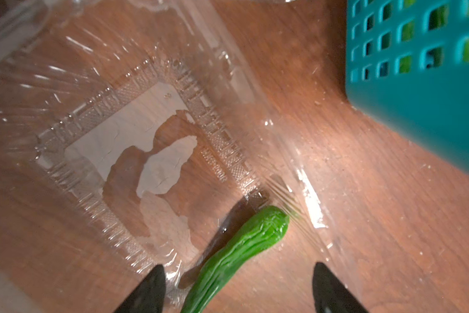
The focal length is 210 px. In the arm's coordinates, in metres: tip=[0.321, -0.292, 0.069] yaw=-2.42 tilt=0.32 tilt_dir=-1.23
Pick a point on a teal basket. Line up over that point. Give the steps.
Teal basket: pixel (448, 67)
Spot straight below the gripper: (233, 210)
Gap right in the image ≈ 0.058 m
Gap up in the image ≈ 0.077 m
Image right, in the arm's axes = (cos(yaw), sin(yaw)) = (cos(-2.42), sin(-2.42)) = (-0.751, -0.661)
Image up, in the arm's axes = (-sin(yaw), cos(yaw)) = (0.661, -0.751)
Move = gap right × image right + gap up × image up = 0.058 × (-0.751, -0.661) + 0.077 × (0.661, -0.751) = (0.007, -0.096) m
Goal = tip + move = (0.321, -0.292) + (0.007, -0.096) = (0.328, -0.388) m
Length of the move = √(0.007² + (-0.096)²) = 0.096 m
Lined up before the move (within 0.02 m)? 0.096 ≥ 0.02, so no
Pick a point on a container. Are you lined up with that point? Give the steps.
Container: pixel (117, 149)
Spot straight below the gripper: (233, 210)
Gap right in the image ≈ -0.071 m
Gap up in the image ≈ 0.041 m
Image right, in the arm's axes = (cos(yaw), sin(yaw)) = (cos(-2.42), sin(-2.42)) = (-0.751, -0.661)
Image up, in the arm's axes = (-sin(yaw), cos(yaw)) = (0.661, -0.751)
Move = gap right × image right + gap up × image up = -0.071 × (-0.751, -0.661) + 0.041 × (0.661, -0.751) = (0.080, 0.016) m
Goal = tip + move = (0.321, -0.292) + (0.080, 0.016) = (0.401, -0.276) m
Length of the move = √(0.080² + 0.016²) = 0.082 m
Lined up (within 0.02 m)? 0.082 ≥ 0.02, so no
